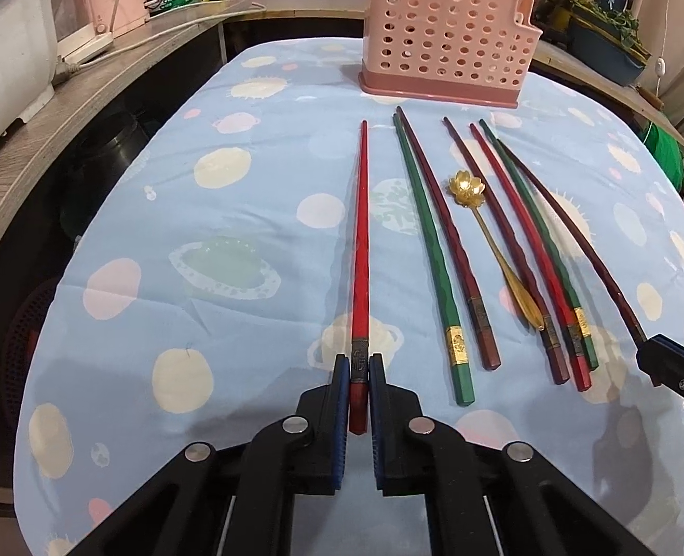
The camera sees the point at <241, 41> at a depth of 54 cm.
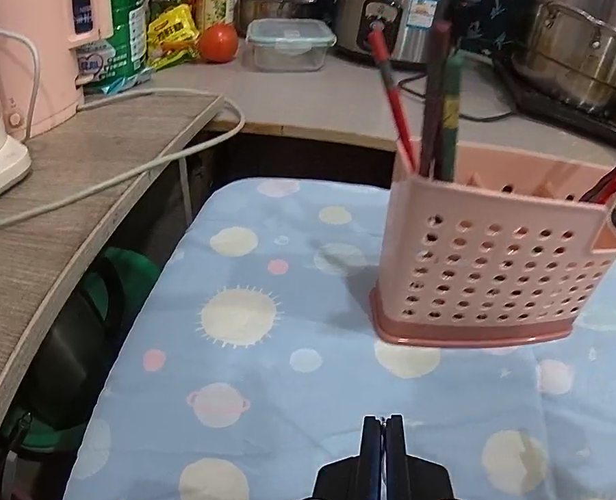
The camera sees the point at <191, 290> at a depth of 36 cm.
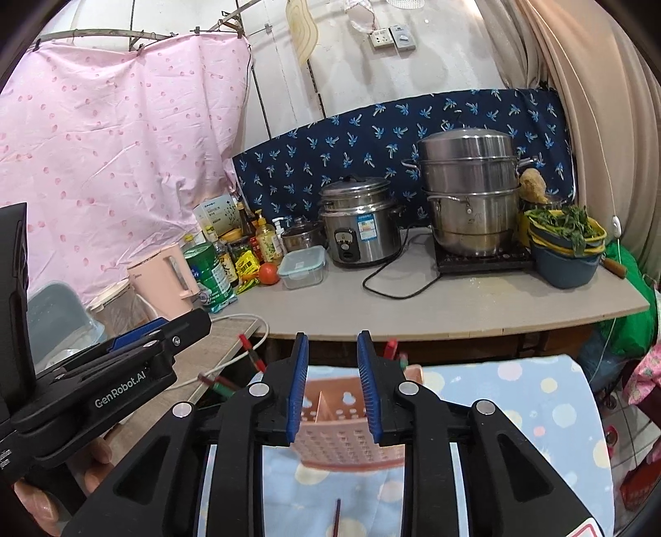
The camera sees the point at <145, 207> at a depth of 67 cm.
